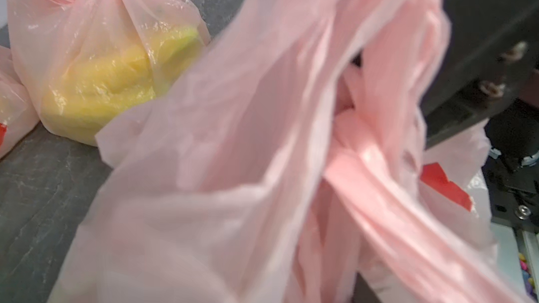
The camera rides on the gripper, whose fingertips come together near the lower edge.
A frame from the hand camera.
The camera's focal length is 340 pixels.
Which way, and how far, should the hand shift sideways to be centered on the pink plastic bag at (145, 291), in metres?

Left: 0.017m.

